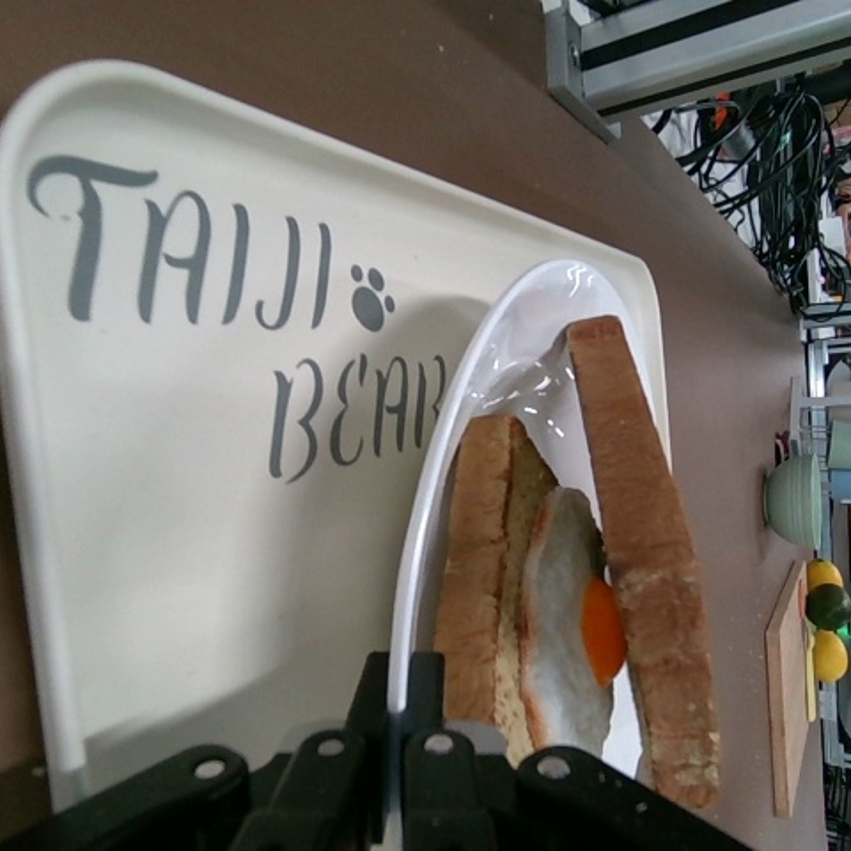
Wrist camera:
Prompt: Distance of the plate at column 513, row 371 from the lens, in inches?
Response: The depth is 8.6 inches.

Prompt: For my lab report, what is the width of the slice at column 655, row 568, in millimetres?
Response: Close to 20 millimetres.

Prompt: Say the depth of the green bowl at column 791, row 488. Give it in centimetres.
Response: It's roughly 84.1 centimetres from the lens.

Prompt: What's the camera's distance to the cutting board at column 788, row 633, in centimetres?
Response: It's about 89.2 centimetres away.

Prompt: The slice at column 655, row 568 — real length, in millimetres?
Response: 140 millimetres end to end.

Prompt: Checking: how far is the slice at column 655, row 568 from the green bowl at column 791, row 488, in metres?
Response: ~0.779 metres

